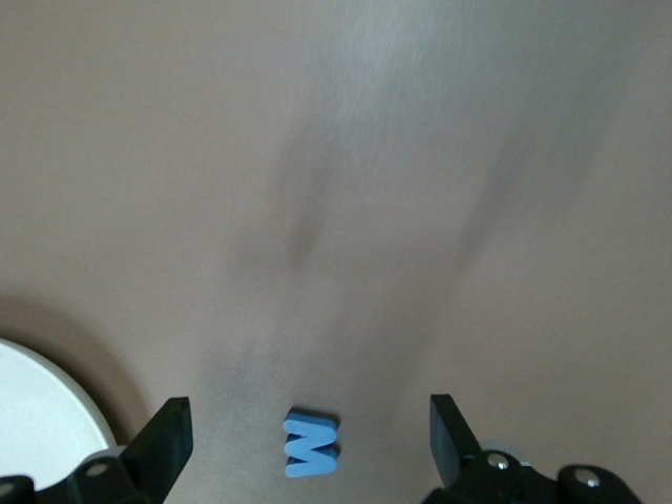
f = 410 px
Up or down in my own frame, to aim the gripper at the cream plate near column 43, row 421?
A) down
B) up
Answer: A) down
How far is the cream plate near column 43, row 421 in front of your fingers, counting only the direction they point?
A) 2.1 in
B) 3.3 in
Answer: B) 3.3 in
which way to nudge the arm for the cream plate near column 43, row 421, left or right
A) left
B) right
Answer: A) left
